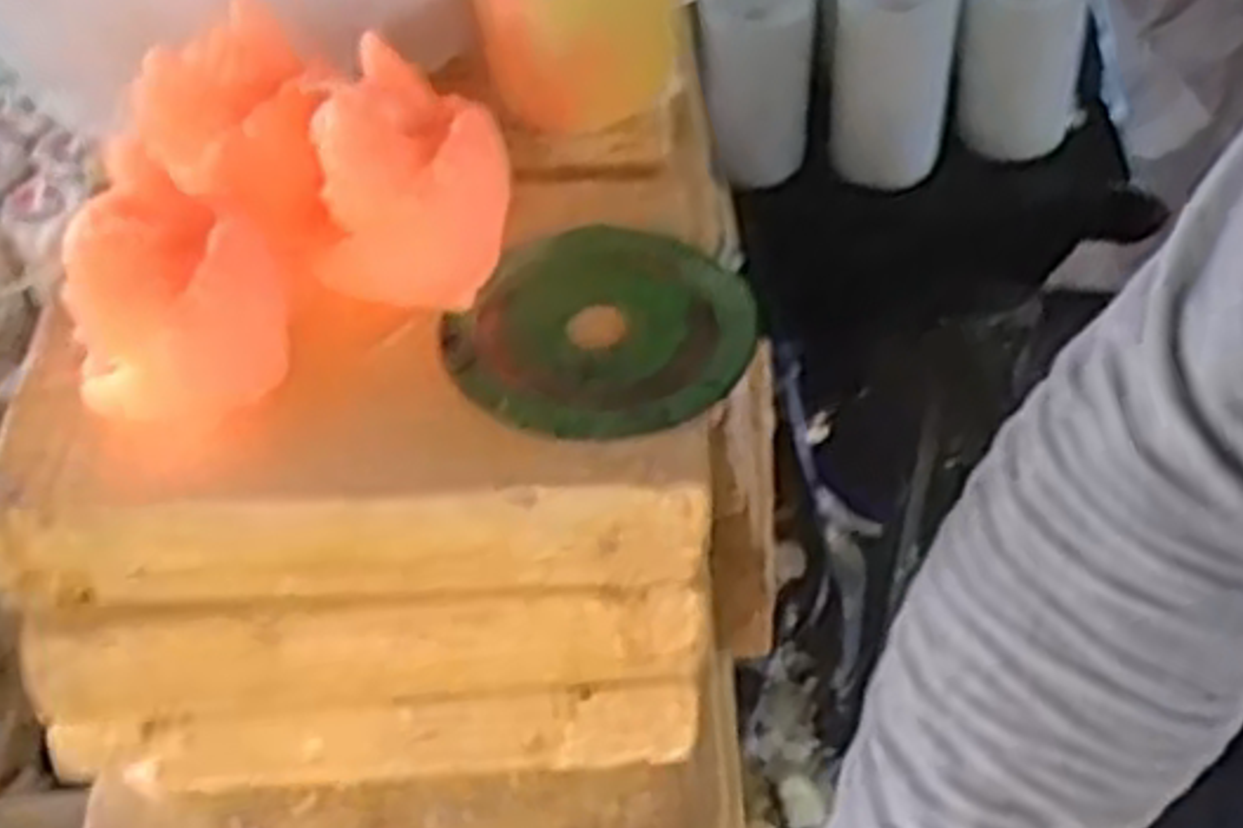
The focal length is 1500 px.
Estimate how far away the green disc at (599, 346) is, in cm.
45.6
